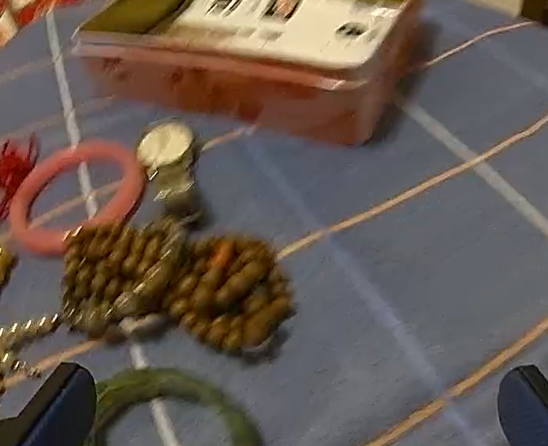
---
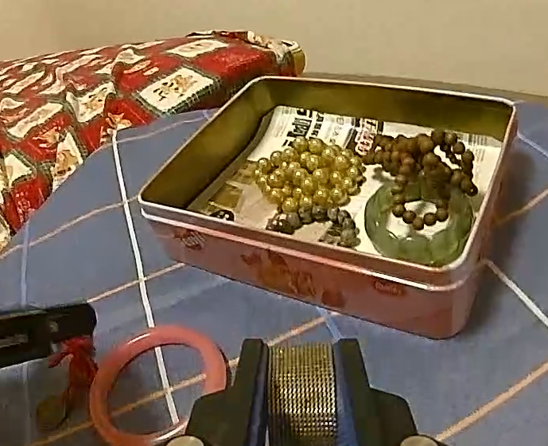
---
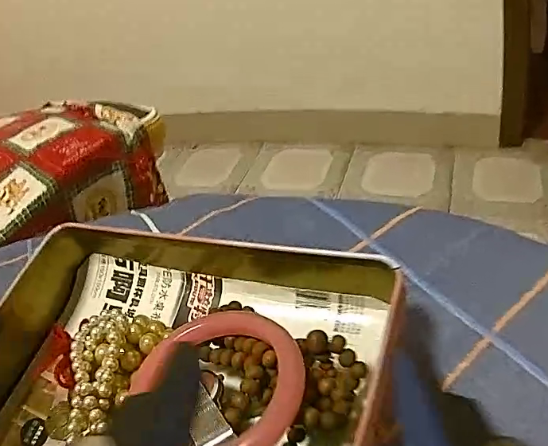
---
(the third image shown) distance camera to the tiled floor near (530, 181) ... 112.9 cm
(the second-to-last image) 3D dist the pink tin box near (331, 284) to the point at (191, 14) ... 168.4 cm
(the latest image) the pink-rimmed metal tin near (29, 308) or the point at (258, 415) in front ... the point at (258, 415)
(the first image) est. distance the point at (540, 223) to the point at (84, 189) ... 23.2 cm
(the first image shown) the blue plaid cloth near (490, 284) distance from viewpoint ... 18.4 cm
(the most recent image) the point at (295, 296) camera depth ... 24.0 cm
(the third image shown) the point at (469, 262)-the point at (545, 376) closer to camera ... the point at (545, 376)
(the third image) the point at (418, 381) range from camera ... 9.7 cm
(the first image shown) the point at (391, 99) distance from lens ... 27.5 cm
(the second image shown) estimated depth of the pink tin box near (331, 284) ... 23.6 cm
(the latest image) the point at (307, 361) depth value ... 18.7 cm
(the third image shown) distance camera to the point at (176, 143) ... 163.5 cm
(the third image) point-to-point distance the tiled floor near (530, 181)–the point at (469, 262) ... 105.8 cm
